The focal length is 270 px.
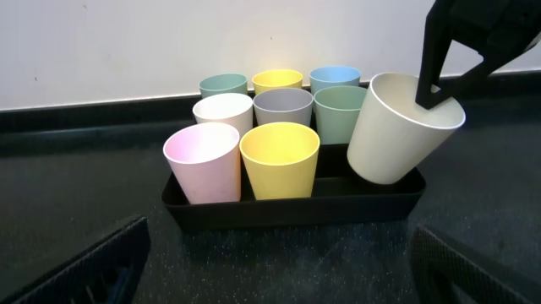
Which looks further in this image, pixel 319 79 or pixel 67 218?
pixel 319 79

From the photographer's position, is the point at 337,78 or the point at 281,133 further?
the point at 337,78

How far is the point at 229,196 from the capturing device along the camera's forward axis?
313 millimetres

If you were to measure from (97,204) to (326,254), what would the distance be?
1.028 feet

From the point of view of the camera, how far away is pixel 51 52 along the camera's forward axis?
537 millimetres

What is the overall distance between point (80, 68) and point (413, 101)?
0.61m

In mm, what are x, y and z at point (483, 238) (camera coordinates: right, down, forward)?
(230, 91, 287)

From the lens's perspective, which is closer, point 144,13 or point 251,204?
point 251,204

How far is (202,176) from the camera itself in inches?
11.07

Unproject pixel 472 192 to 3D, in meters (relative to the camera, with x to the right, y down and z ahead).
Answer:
(0.265, 0.050, 0.346)

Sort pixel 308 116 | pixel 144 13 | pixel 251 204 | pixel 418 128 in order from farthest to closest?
pixel 144 13, pixel 308 116, pixel 251 204, pixel 418 128

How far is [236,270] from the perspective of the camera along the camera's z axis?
27.6 cm

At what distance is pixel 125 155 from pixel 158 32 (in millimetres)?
242

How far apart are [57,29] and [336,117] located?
1.790 ft

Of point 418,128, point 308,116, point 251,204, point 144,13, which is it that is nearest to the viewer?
point 418,128

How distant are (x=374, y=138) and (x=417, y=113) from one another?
0.05 meters

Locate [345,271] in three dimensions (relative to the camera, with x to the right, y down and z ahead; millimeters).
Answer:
(78, 116, 267)

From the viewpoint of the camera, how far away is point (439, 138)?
23.1cm

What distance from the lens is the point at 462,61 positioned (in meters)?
0.52

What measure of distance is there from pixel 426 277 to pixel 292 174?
19.7cm

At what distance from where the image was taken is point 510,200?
33.1 centimetres

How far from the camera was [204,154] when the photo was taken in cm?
34.5

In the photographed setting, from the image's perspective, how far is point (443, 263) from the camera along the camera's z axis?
0.07 meters
